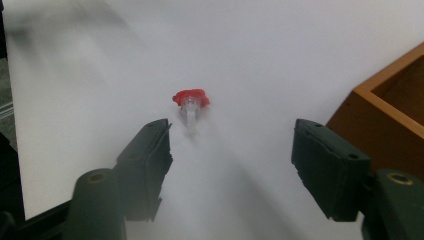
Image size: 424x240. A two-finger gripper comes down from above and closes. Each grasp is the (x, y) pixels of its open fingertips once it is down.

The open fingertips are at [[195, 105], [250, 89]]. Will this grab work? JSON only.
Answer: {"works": false, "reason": "finger_hits_object"}

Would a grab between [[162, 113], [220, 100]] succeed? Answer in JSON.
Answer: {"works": true}

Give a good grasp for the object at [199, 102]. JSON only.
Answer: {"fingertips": [[161, 112], [220, 101]]}

